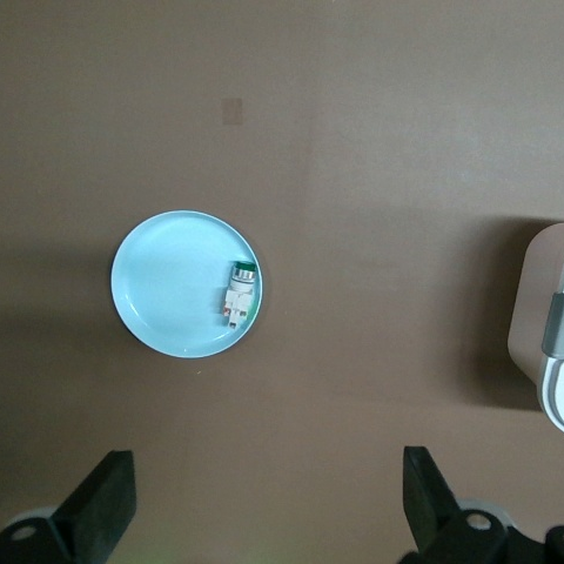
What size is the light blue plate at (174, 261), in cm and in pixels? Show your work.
Actual span ~ 18.5 cm
Edges: (112, 284), (261, 284)
Apparent span = 261 - 112 = 149 px
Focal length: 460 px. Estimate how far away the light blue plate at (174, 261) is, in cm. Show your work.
Depth = focal length * actual span / apparent span = 460 * 18.5 / 149 = 57.1 cm
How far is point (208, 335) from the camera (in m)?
0.59
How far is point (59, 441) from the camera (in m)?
0.62
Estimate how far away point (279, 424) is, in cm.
61.7
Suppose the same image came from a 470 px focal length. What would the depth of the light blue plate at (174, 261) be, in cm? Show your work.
Depth = focal length * actual span / apparent span = 470 * 18.5 / 149 = 58.4 cm
